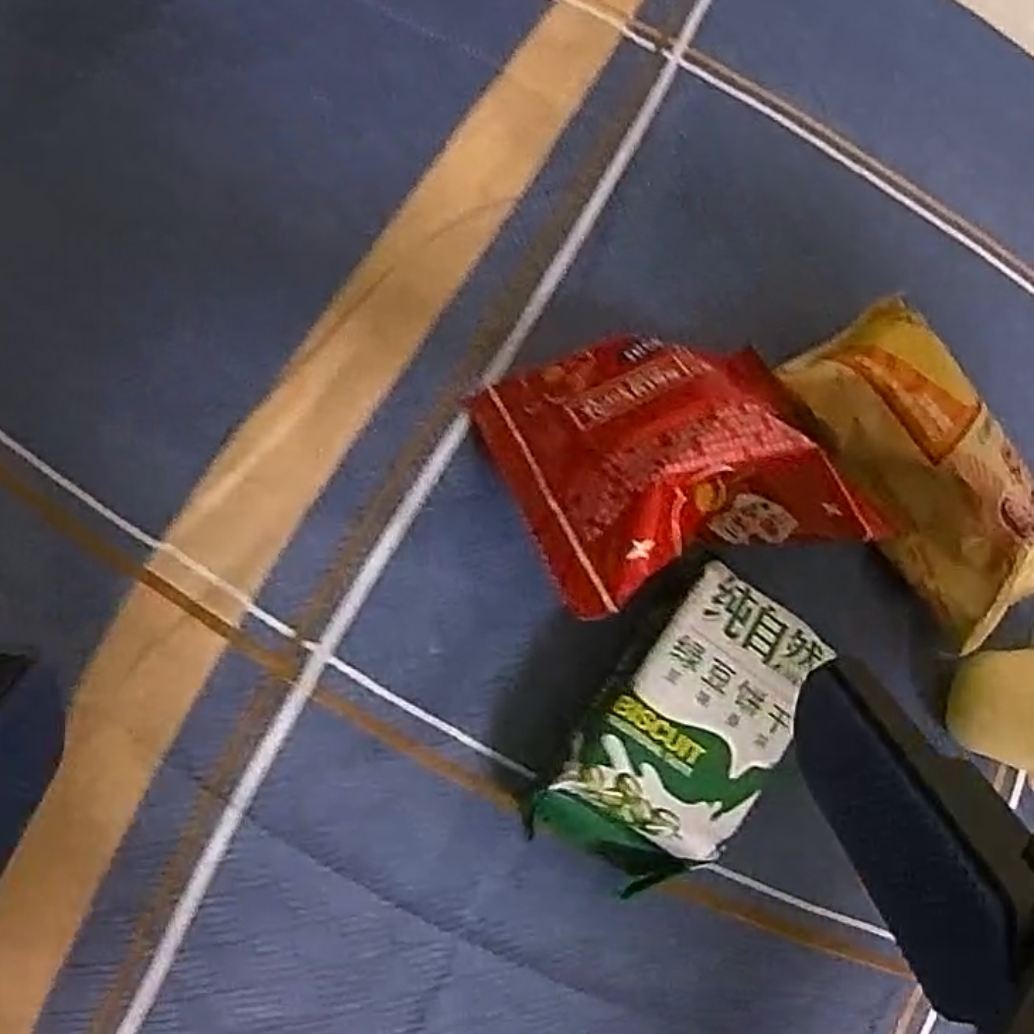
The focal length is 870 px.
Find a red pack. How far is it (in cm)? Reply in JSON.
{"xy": [648, 464], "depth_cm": 17.1}
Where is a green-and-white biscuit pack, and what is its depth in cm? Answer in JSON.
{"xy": [676, 726], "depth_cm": 17.0}
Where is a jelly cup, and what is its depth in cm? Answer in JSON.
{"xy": [1030, 705], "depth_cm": 17.9}
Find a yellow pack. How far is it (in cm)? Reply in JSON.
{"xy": [924, 457], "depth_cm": 19.0}
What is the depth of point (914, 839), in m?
0.07
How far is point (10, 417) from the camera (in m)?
0.20
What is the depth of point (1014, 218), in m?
0.27
